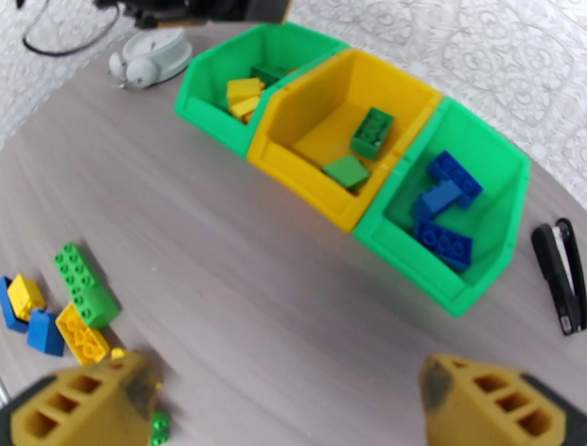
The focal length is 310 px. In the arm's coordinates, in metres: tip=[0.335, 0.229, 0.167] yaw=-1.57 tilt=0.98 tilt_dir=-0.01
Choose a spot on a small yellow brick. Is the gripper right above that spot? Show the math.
Small yellow brick: pixel (241, 107)
Spot straight below the gripper: (294, 378)
Offset right in the picture ≈ -0.054 m
Offset up in the picture ≈ 0.262 m
Picture right, in the arm's axes = (cos(yaw), sin(yaw)) = (cos(-1.57), sin(-1.57)) = (0.001, -1.000)
Picture up, in the arm's axes = (-sin(yaw), cos(yaw)) = (1.000, 0.001)
Move = offset right × picture right + offset up × picture up = -0.054 × (0.001, -1.000) + 0.262 × (1.000, 0.001) = (0.262, 0.054) m
Target = tip + move = (0.335, 0.229) + (0.262, 0.054) = (0.597, 0.283) m
Distance to move = √(0.262² + 0.054²) = 0.268 m
Lined up (within 0.02 m)? 0.268 ≥ 0.02, so no
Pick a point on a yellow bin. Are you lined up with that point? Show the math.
Yellow bin: pixel (310, 121)
Spot straight below the gripper: (294, 378)
Offset right in the picture ≈ 0.020 m
Offset up in the picture ≈ 0.256 m
Picture right, in the arm's axes = (cos(yaw), sin(yaw)) = (cos(-1.57), sin(-1.57)) = (0.001, -1.000)
Picture up, in the arm's axes = (-sin(yaw), cos(yaw)) = (1.000, 0.001)
Move = offset right × picture right + offset up × picture up = 0.020 × (0.001, -1.000) + 0.256 × (1.000, 0.001) = (0.256, -0.020) m
Target = tip + move = (0.335, 0.229) + (0.256, -0.020) = (0.591, 0.209) m
Distance to move = √(0.256² + (-0.020)²) = 0.257 m
Lined up (within 0.02 m)? 0.257 ≥ 0.02, so no
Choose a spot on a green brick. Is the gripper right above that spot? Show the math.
Green brick: pixel (370, 136)
Spot straight below the gripper: (294, 378)
Offset right in the picture ≈ 0.083 m
Offset up in the picture ≈ 0.232 m
Picture right, in the arm's axes = (cos(yaw), sin(yaw)) = (cos(-1.57), sin(-1.57)) = (0.001, -1.000)
Picture up, in the arm's axes = (-sin(yaw), cos(yaw)) = (1.000, 0.001)
Move = offset right × picture right + offset up × picture up = 0.083 × (0.001, -1.000) + 0.232 × (1.000, 0.001) = (0.232, -0.083) m
Target = tip + move = (0.335, 0.229) + (0.232, -0.083) = (0.567, 0.146) m
Distance to move = √(0.232² + (-0.083)²) = 0.246 m
Lined up (within 0.02 m)? 0.246 ≥ 0.02, so no
